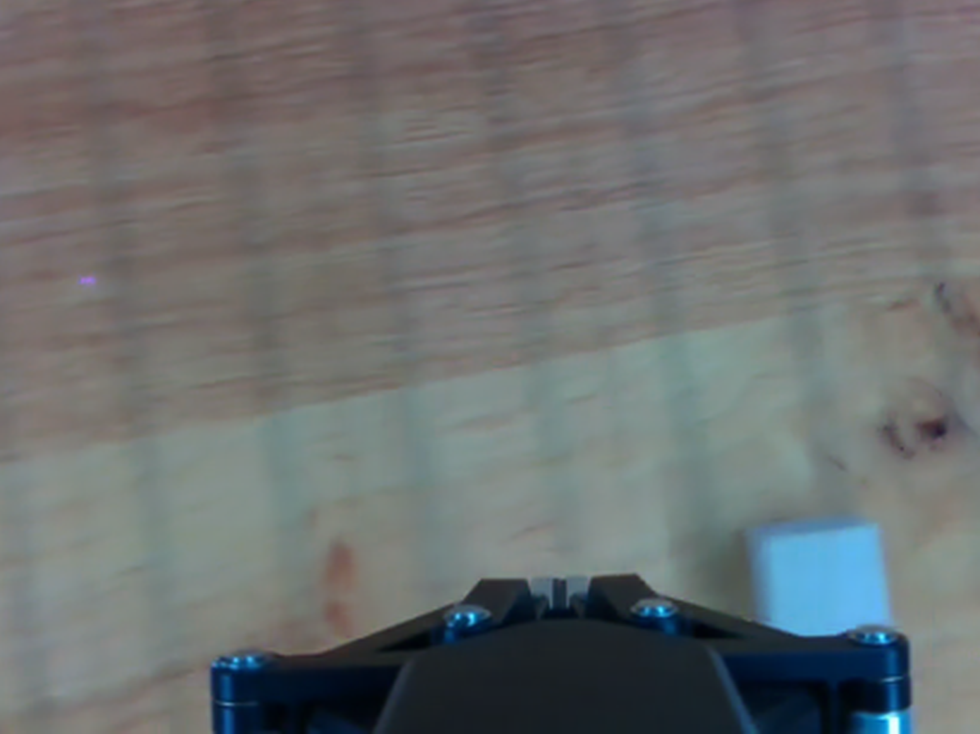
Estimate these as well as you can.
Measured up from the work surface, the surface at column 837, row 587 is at 0.029 meters.
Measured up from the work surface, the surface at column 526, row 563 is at 0.000 meters.
